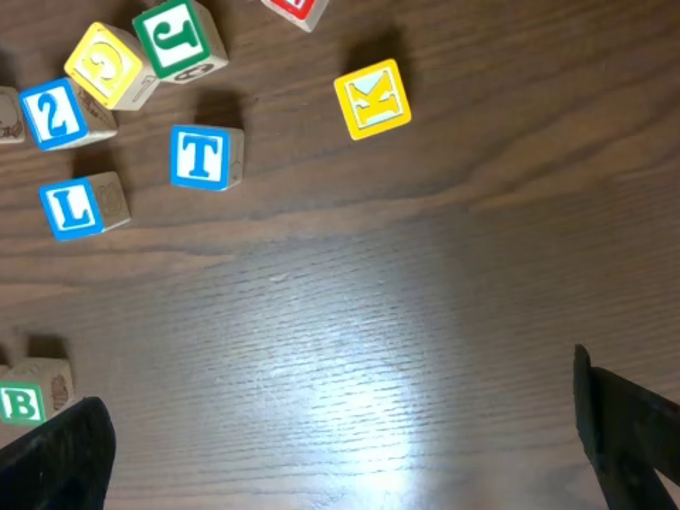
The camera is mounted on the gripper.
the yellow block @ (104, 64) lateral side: Left.
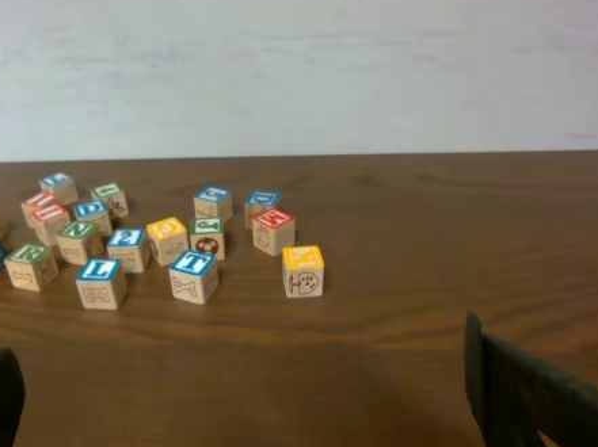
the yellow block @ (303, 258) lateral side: Right.
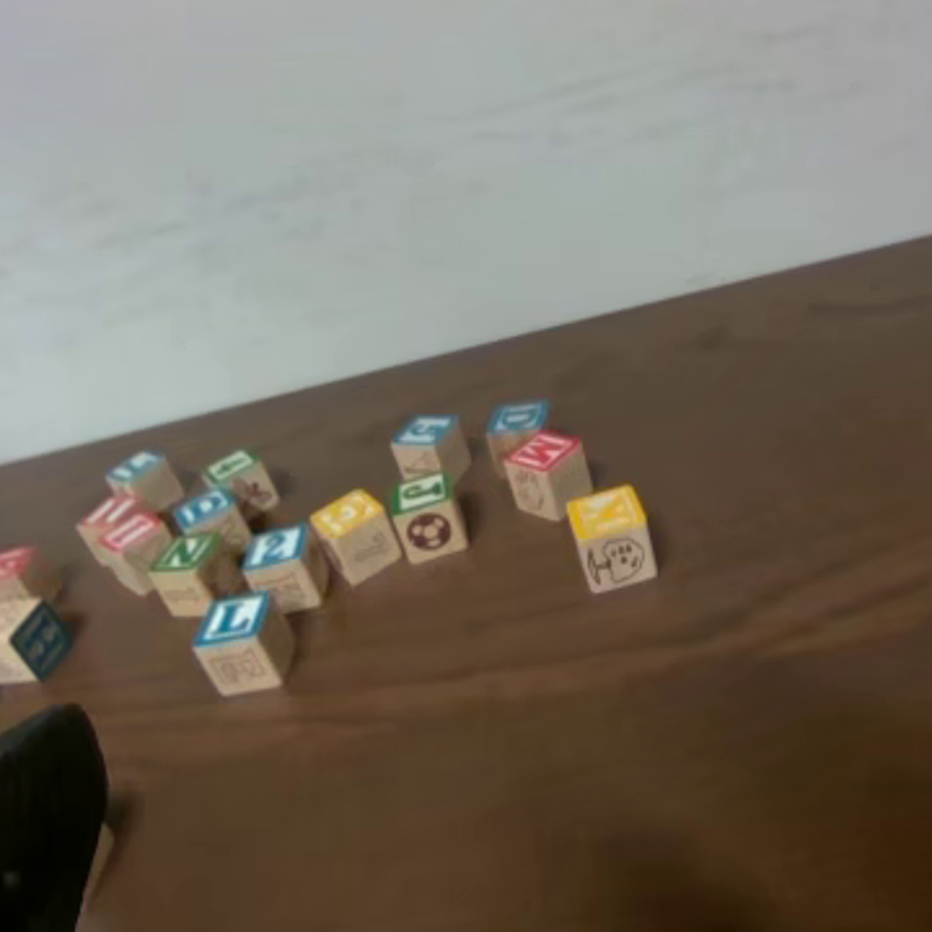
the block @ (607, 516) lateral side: Right.
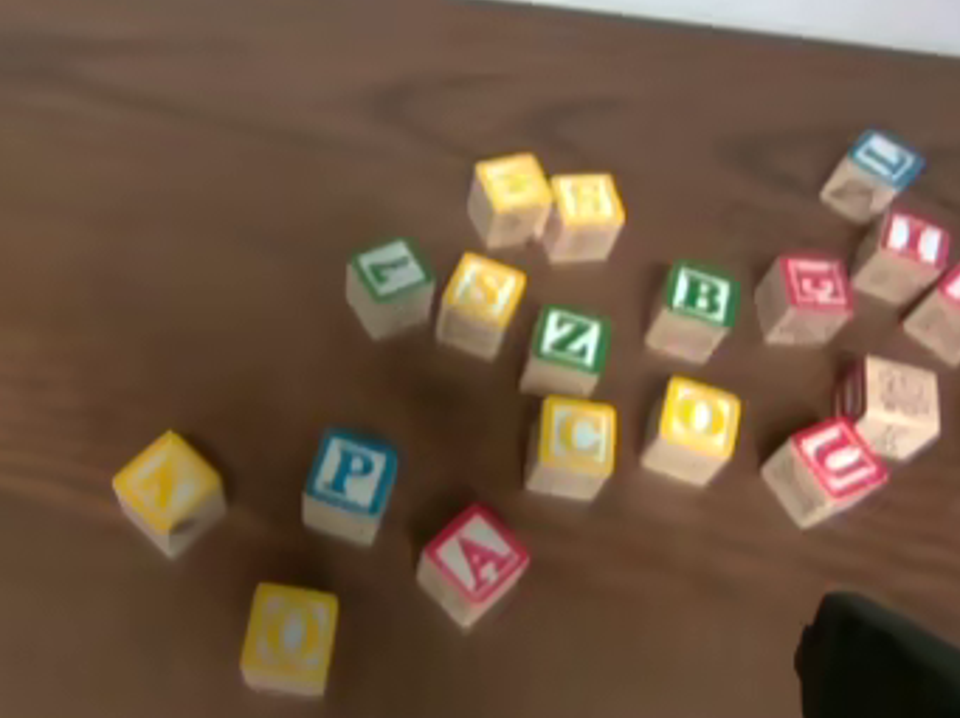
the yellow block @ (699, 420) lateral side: Right.
